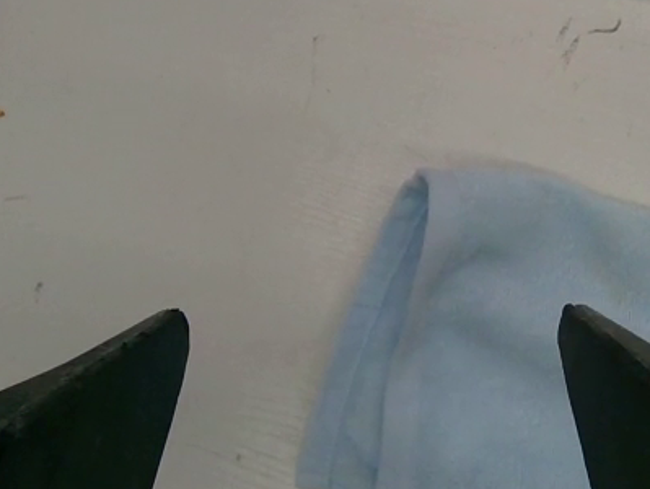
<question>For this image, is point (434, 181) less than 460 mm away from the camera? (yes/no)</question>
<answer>yes</answer>
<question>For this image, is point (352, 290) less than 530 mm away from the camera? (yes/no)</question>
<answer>yes</answer>
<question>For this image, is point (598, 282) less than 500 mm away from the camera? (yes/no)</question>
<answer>yes</answer>
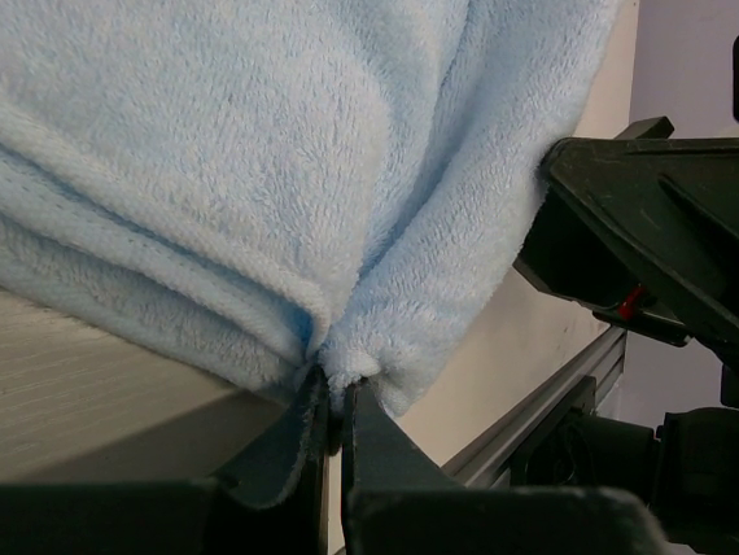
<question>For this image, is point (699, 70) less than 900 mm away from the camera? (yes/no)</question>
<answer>yes</answer>
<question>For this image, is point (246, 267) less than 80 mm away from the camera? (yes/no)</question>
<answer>no</answer>
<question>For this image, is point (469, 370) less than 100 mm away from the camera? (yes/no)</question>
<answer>no</answer>
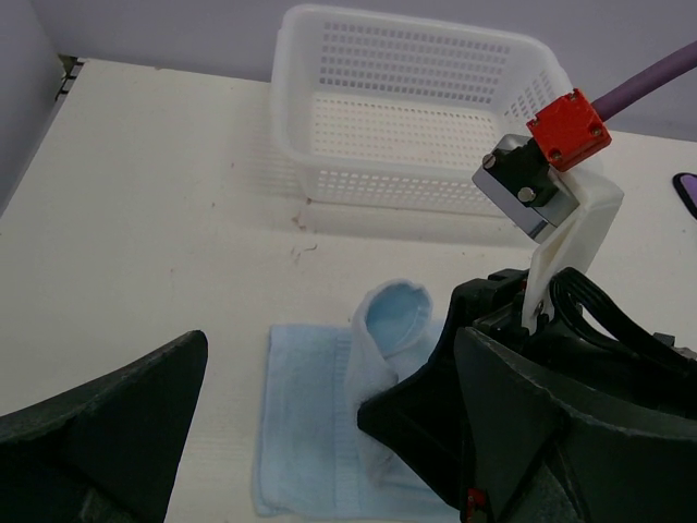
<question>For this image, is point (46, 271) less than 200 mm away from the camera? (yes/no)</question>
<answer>no</answer>
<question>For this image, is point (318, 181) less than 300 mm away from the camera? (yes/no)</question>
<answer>no</answer>
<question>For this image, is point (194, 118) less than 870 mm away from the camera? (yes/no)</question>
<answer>yes</answer>
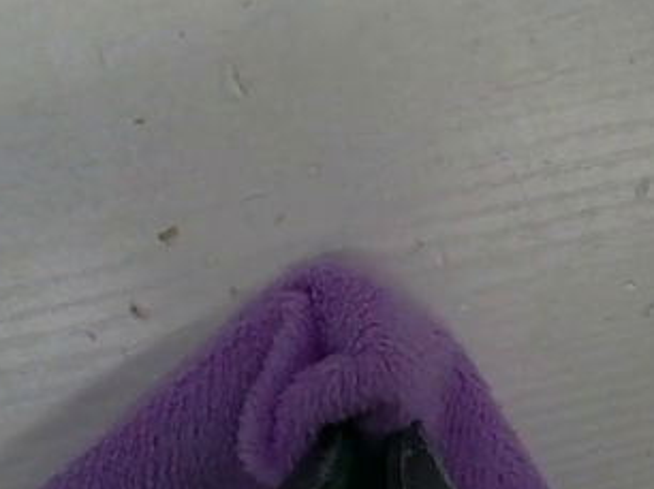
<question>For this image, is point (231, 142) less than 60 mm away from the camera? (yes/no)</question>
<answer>no</answer>
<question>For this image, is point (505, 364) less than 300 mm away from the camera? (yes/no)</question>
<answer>yes</answer>
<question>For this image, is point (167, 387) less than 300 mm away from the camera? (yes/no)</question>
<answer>yes</answer>
